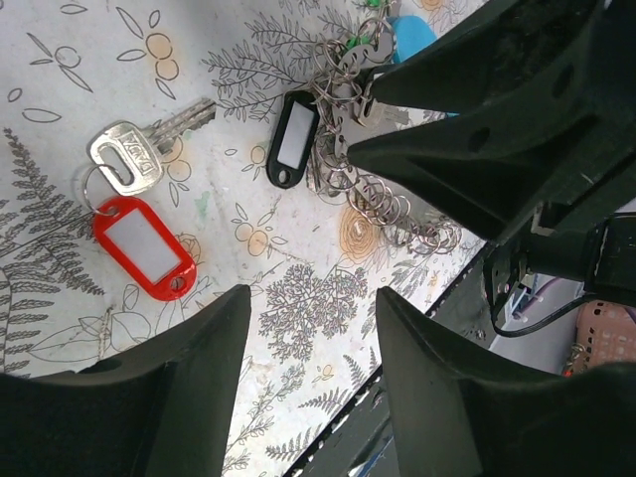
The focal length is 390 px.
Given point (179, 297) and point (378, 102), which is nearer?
point (179, 297)

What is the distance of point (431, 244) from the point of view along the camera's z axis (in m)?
0.31

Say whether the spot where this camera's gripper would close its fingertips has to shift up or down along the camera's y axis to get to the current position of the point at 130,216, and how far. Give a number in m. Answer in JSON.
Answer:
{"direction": "up", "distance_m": 0.029}

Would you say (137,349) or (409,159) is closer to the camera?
(137,349)

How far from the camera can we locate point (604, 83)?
3.09 inches

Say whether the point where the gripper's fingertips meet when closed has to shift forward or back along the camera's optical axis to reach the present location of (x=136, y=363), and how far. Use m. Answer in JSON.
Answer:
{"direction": "back", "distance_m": 0.073}

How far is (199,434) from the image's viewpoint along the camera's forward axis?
0.288ft

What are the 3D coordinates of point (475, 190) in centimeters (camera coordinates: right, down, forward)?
(6.2, -2.1, 15.4)

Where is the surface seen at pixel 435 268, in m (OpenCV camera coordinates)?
(0.095, 0.021, 0.318)

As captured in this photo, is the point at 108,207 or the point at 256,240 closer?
the point at 108,207

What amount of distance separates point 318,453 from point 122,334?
0.16 metres

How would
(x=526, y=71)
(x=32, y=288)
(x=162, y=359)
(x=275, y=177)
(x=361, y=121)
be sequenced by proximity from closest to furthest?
(x=162, y=359) → (x=32, y=288) → (x=526, y=71) → (x=275, y=177) → (x=361, y=121)

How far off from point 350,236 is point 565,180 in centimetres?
13.9

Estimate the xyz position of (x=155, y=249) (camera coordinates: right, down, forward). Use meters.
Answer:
(-0.064, 0.002, 0.150)

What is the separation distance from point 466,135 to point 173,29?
0.11 m

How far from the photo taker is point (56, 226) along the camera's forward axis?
0.13m

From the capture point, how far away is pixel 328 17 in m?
0.19

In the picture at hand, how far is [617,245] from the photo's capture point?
0.35 meters

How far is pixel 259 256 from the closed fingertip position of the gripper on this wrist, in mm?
50

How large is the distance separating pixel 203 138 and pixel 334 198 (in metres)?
0.09

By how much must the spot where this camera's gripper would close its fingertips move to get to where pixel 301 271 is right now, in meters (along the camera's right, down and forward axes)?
(-0.007, -0.003, 0.062)

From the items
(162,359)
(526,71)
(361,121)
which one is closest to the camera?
(162,359)

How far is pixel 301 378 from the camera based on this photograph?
226mm

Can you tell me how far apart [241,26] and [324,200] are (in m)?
0.09

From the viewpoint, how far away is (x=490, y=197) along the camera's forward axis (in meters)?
0.15

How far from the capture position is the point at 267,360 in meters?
0.20

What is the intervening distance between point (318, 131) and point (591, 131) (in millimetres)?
137
